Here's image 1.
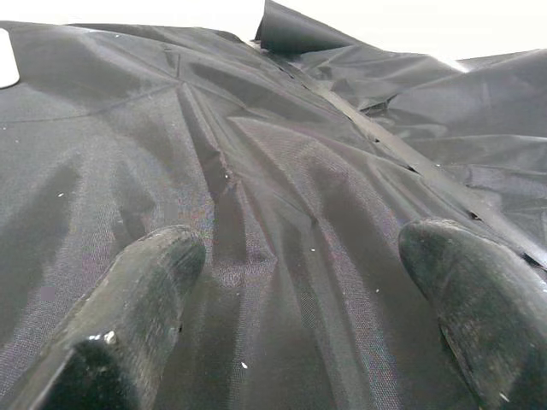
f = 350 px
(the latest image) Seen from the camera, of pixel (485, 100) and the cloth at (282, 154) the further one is pixel (485, 100).
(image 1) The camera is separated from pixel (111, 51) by 261 mm.
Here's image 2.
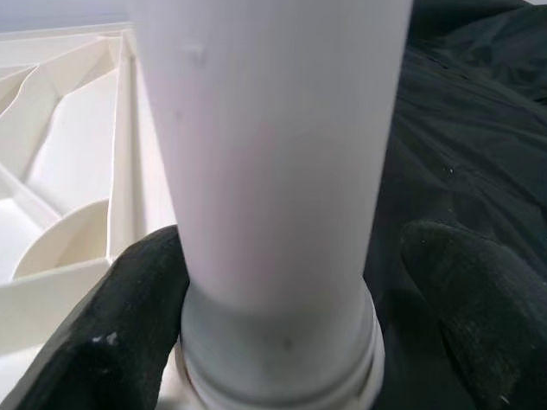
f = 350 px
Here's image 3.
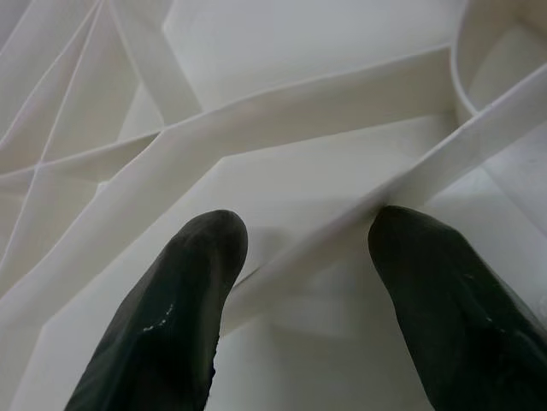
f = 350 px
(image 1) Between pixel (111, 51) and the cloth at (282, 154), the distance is 177 mm.
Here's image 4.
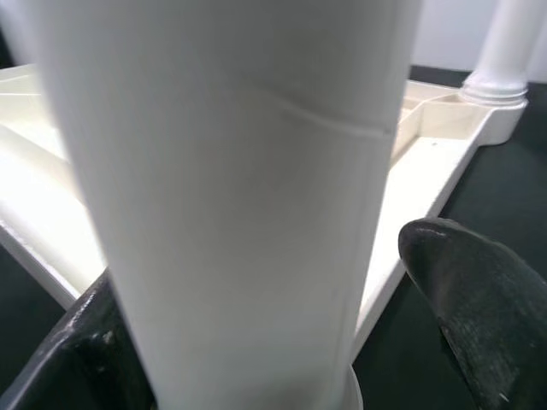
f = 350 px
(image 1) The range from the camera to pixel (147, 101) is 211 mm.
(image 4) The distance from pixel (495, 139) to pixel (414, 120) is 69 mm.
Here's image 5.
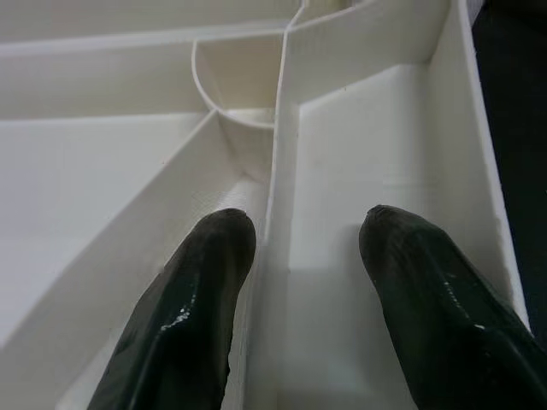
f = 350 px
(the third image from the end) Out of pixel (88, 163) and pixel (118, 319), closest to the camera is pixel (118, 319).
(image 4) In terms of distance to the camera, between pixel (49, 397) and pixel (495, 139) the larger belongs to pixel (495, 139).
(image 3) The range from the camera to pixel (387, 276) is 87 mm.
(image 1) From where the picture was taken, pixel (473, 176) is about 199 mm away.
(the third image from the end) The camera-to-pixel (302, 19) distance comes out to 138 mm.
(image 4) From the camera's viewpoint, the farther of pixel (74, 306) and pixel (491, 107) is pixel (491, 107).
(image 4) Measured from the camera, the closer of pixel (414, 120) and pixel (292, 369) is pixel (292, 369).
